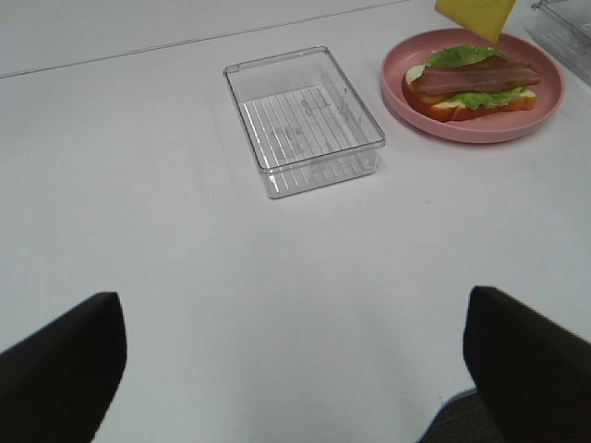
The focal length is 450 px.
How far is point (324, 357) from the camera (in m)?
0.362
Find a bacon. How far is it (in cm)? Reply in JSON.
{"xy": [493, 74], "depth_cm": 53.8}
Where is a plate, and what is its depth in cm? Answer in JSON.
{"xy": [501, 126], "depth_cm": 52.1}
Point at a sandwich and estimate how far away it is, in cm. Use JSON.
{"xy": [468, 82], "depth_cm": 53.2}
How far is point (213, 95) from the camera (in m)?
0.595
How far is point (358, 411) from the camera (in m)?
0.336
